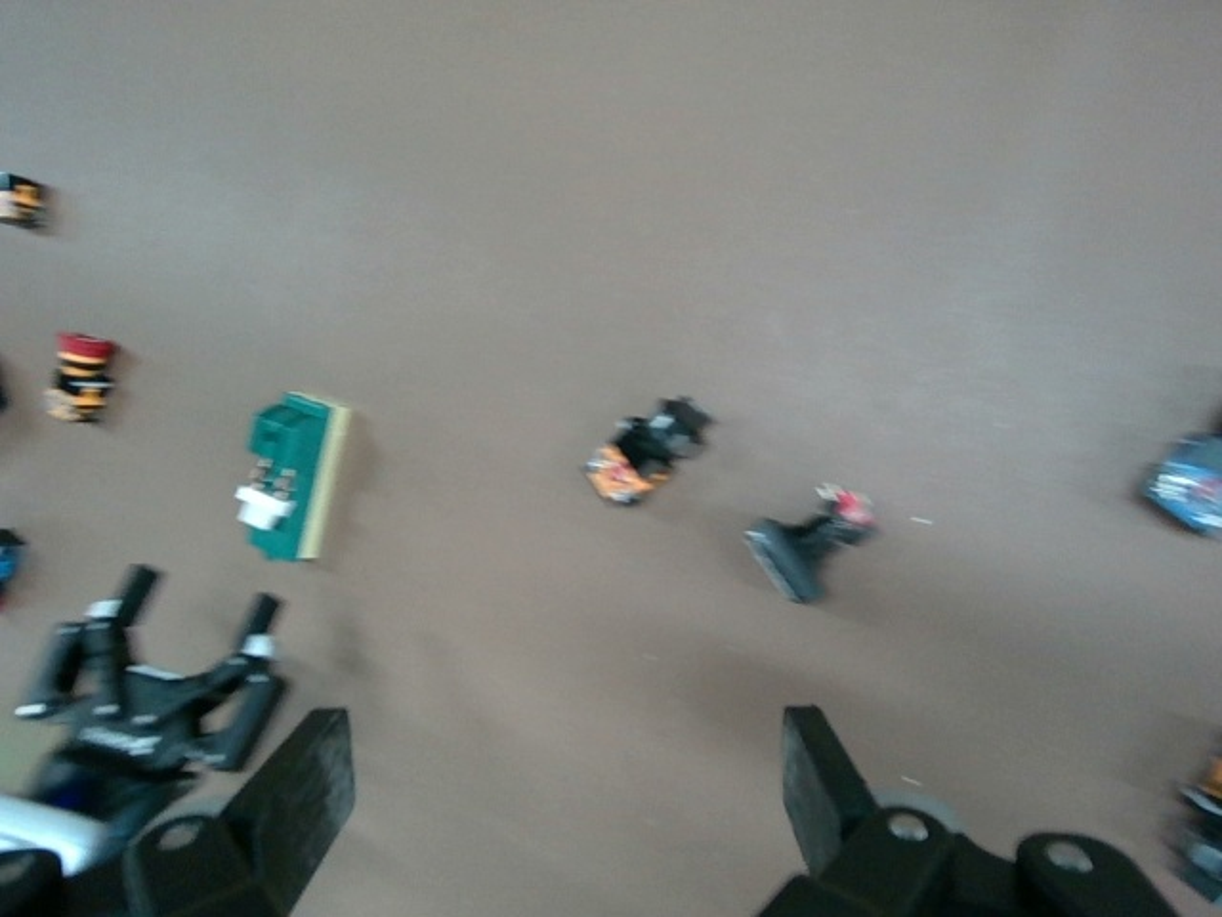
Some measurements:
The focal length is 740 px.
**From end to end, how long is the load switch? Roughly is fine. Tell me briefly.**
Somewhere around 0.12 metres.

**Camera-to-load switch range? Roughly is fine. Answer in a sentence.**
That's 0.53 metres.

